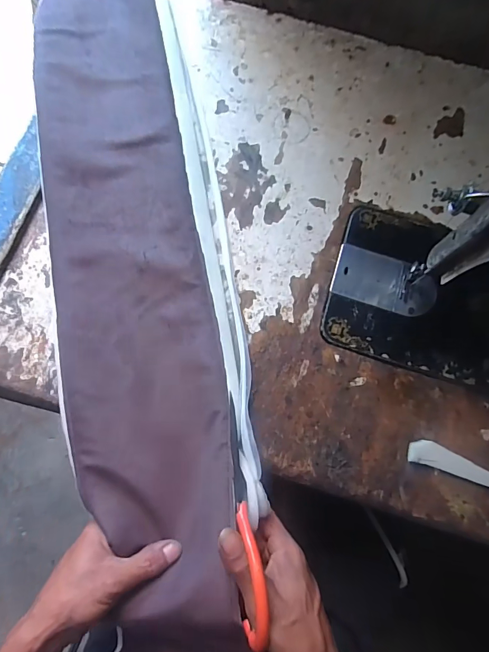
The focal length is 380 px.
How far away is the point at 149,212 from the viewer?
0.429 m

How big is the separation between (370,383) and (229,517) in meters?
0.206

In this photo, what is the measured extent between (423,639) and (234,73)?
4.556ft

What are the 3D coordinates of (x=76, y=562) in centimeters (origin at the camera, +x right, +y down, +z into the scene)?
(-14.9, 20.9, 30.8)

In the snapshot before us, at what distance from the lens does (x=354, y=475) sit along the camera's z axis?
382 mm

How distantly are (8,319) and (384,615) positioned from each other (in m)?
1.250

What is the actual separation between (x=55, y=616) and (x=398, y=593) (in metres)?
1.125

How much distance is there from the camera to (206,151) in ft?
1.557

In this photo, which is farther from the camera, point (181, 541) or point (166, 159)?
point (166, 159)

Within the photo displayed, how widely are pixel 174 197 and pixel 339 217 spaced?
194mm

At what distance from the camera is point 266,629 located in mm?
258

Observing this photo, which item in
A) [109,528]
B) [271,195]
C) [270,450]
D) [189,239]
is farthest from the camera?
[271,195]

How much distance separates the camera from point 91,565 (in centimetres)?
30.8

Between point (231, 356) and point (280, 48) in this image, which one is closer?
point (231, 356)

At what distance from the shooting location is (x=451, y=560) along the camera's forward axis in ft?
3.459

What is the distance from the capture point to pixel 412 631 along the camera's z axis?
1.028 metres

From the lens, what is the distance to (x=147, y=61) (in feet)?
1.553

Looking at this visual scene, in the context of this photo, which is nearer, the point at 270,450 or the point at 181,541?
the point at 181,541

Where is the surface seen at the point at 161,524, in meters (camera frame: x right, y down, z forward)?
(-0.080, 0.189, 0.341)

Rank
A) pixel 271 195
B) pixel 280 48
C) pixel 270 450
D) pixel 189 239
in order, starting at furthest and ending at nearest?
pixel 280 48
pixel 271 195
pixel 189 239
pixel 270 450

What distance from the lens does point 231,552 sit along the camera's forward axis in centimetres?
27.8

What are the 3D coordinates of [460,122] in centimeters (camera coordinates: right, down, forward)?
(27.0, -25.3, 52.8)

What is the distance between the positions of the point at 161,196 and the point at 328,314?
229mm
